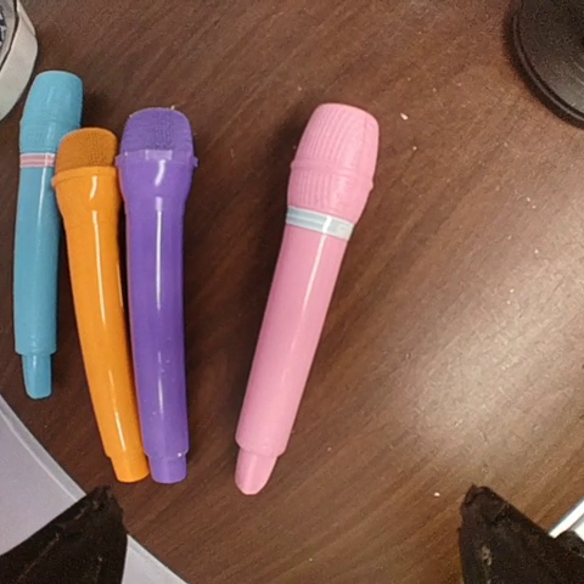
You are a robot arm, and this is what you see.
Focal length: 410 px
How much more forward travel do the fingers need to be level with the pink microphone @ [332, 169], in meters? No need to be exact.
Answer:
0.14 m
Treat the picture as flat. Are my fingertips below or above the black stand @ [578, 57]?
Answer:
below
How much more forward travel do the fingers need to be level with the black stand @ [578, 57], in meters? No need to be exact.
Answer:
0.18 m
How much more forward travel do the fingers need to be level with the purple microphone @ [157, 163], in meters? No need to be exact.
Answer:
0.16 m
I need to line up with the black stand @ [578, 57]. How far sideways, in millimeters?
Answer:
right 193 mm
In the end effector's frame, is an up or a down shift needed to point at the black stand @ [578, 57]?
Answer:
up
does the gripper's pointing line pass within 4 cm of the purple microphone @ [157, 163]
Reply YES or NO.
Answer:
NO
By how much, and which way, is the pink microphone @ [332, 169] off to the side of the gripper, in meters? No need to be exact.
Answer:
right 0.02 m
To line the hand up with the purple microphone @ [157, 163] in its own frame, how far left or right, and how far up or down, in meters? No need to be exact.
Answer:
left 0.07 m and up 0.07 m
